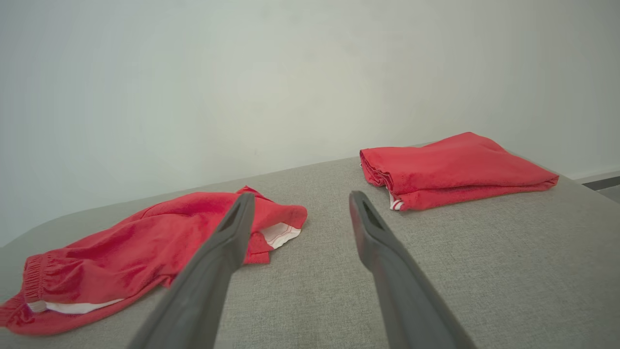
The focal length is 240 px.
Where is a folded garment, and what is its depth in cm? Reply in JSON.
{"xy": [451, 170], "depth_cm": 28.8}
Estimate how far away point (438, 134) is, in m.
0.62
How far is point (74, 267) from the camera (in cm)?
24.6
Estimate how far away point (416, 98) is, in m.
0.58
